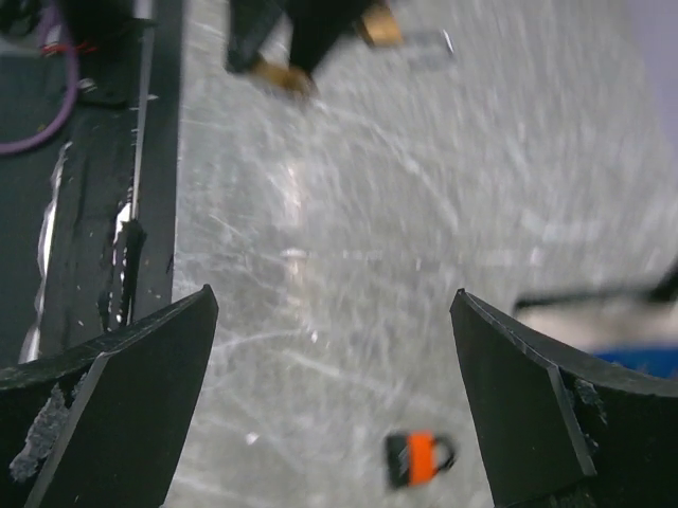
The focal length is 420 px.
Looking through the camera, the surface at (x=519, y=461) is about 9.0 cm away.
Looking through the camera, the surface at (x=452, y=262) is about 47.9 cm away.
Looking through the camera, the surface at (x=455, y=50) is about 57.8 cm away.
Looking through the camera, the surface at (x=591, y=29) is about 68.0 cm away.
